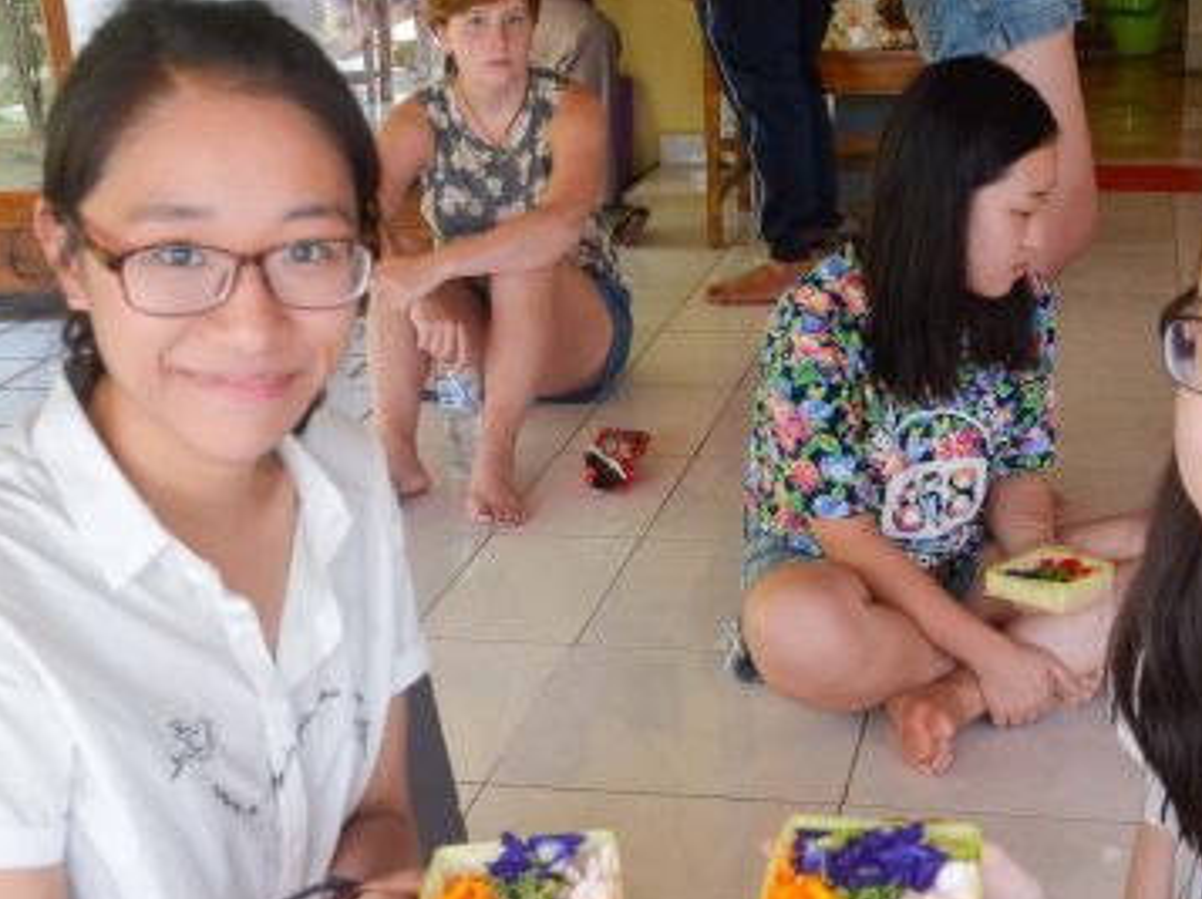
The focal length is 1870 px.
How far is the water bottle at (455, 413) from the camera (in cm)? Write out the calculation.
Opposite edges: (459, 365), (459, 474)
Physical size: about 21.0 cm
Apparent size = 474 - 365 = 109 px
Depth = focal length * physical size / apparent size = 1870 * 21.0 / 109 = 360.3 cm
